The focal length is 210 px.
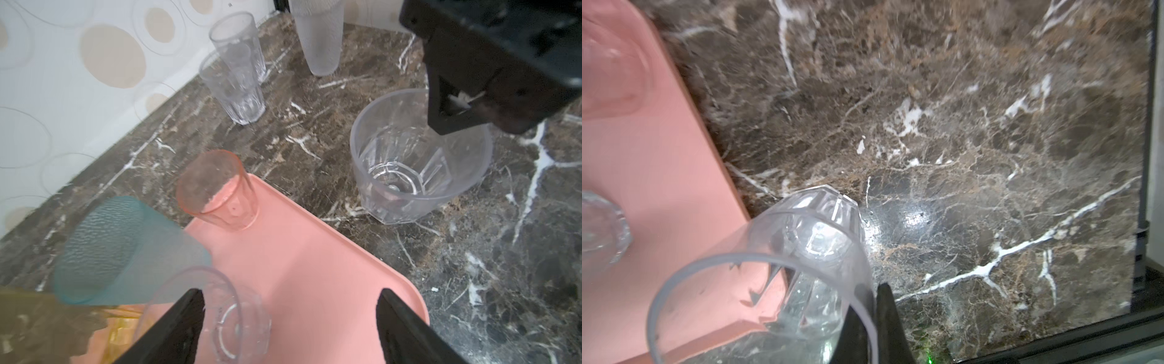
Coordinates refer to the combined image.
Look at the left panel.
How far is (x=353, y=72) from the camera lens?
0.36m

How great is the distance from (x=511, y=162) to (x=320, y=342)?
271mm

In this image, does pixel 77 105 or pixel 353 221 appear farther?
pixel 77 105

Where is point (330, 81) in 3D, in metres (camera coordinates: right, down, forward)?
(0.068, -0.165, 0.367)

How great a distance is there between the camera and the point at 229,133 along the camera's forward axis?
366 millimetres

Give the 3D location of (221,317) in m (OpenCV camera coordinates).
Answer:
(-0.076, 0.136, 0.223)

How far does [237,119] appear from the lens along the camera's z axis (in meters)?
0.37

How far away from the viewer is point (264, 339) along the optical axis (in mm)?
198

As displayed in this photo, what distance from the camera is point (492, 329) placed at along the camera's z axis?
0.17 m

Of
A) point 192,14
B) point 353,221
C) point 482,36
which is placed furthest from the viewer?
point 192,14

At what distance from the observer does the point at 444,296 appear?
18.9 cm

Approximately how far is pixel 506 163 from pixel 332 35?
27.5 cm

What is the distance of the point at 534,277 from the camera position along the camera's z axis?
7.13 inches

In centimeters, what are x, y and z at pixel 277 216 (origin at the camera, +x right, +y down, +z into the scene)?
(-1.8, 4.1, 26.2)

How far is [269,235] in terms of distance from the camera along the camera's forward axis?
10.00 inches

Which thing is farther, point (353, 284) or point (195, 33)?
point (195, 33)

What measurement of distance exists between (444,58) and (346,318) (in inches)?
7.90

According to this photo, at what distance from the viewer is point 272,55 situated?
1.491 feet

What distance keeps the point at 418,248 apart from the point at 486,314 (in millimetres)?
66

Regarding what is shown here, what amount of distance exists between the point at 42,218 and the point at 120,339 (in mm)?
321

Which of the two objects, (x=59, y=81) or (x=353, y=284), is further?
(x=59, y=81)

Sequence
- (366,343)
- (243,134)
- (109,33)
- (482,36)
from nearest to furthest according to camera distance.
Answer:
(482,36)
(366,343)
(243,134)
(109,33)

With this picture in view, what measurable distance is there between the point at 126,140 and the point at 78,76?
0.409ft
